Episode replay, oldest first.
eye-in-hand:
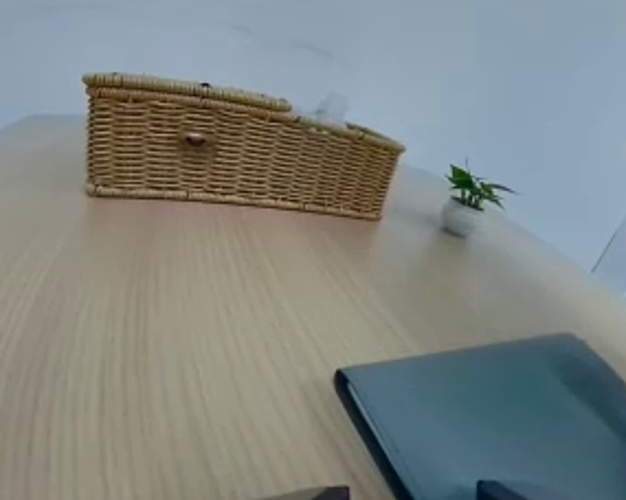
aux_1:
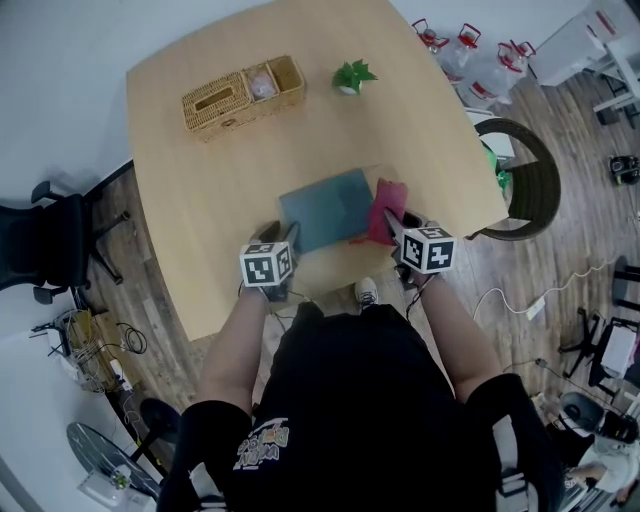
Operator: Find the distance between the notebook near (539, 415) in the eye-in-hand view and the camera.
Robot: 13.5 centimeters
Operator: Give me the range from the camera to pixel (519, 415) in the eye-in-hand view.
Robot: 13.4 centimeters
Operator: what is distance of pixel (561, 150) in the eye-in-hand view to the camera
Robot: 114.8 centimeters
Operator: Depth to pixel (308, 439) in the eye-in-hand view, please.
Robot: 12.2 centimeters
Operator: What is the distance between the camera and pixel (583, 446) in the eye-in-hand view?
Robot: 11.5 centimeters
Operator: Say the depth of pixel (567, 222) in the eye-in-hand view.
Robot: 134.8 centimeters
